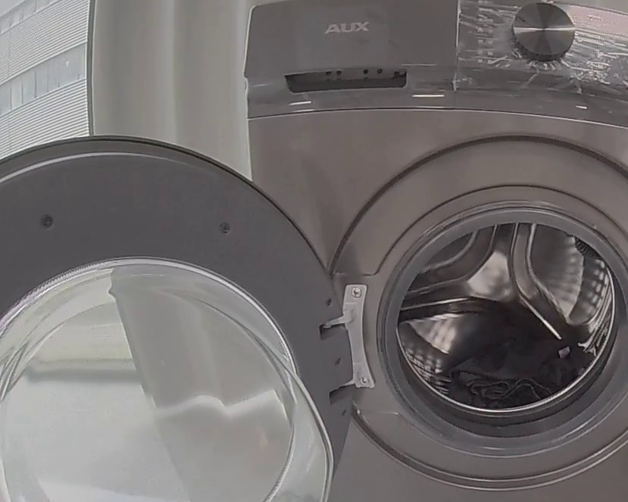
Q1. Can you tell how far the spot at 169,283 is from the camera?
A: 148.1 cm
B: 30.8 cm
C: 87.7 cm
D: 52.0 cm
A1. B

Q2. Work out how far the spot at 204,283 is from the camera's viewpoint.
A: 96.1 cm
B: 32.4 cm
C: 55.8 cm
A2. B

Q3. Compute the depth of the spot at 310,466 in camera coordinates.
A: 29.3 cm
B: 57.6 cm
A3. A

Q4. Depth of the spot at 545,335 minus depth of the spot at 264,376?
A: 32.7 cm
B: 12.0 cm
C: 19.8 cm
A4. A

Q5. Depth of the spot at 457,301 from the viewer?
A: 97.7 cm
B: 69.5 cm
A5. B

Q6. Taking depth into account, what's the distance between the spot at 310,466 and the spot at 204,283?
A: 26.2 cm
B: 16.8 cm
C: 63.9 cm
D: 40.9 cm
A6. B

